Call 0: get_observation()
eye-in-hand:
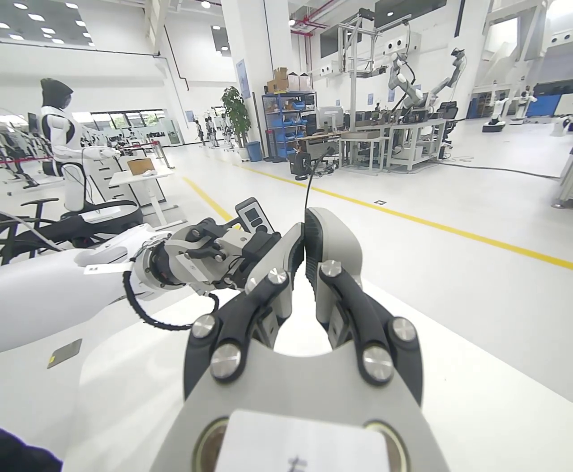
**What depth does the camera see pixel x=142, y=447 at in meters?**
0.28 metres.

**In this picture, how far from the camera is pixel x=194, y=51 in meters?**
6.27 metres.

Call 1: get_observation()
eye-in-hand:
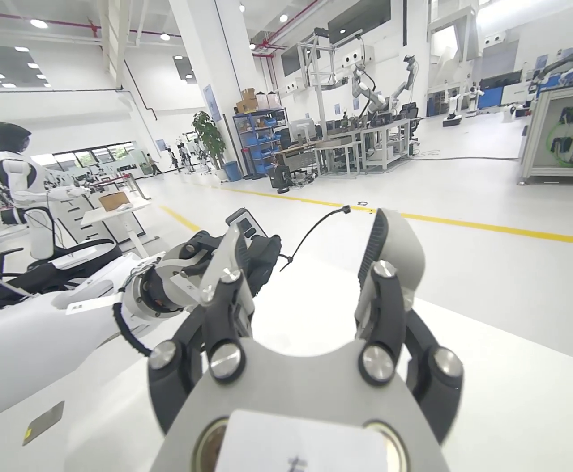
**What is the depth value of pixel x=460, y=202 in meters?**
2.21 metres.

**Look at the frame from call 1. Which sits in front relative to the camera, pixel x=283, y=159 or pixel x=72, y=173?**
Pixel x=283, y=159.

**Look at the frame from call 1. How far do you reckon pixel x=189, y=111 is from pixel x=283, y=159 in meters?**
4.99 metres.

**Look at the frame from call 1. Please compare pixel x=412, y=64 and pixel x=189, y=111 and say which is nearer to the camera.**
Pixel x=412, y=64.

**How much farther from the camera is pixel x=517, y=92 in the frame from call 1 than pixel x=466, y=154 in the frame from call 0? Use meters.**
1.32 metres.

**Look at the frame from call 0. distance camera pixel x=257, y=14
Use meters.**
4.69 metres.

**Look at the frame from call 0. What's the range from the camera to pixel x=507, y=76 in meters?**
5.54 metres.

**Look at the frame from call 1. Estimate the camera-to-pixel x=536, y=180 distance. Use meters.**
2.30 metres.

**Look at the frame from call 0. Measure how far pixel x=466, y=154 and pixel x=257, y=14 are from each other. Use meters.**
5.78 metres.

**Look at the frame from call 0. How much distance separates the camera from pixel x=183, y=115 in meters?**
6.56 metres.

